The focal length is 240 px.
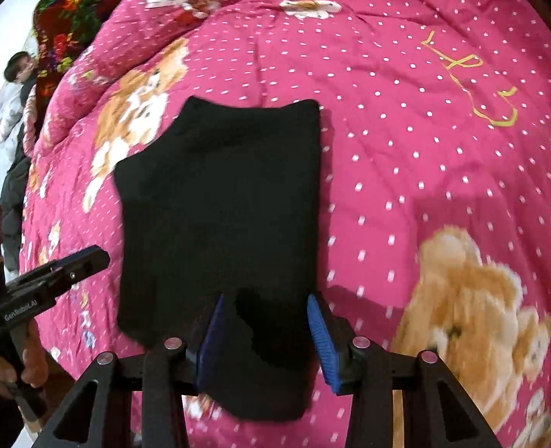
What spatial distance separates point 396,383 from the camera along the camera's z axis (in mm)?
62

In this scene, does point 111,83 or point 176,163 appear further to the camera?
point 111,83

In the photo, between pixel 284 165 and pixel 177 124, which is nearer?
pixel 284 165

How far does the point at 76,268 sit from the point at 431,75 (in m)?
0.310

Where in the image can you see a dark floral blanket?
(71, 31)

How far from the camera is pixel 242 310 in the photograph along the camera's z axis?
0.459 feet

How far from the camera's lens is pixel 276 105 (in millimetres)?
171

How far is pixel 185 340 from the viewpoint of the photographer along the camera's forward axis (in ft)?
0.242

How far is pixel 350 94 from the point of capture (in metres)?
0.149

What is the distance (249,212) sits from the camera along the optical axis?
0.149 metres

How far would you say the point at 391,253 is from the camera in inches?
4.70

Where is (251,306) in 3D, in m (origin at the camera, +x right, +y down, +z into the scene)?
(-0.015, 0.051, 0.138)

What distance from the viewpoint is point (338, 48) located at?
0.508ft

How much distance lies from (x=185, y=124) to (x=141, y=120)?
13.0 cm

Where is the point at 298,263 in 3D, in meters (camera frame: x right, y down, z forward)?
(0.013, 0.023, 0.133)

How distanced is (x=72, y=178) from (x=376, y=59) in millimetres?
537

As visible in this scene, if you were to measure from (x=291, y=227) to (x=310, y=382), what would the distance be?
0.317 ft

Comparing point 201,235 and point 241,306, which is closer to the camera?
point 241,306
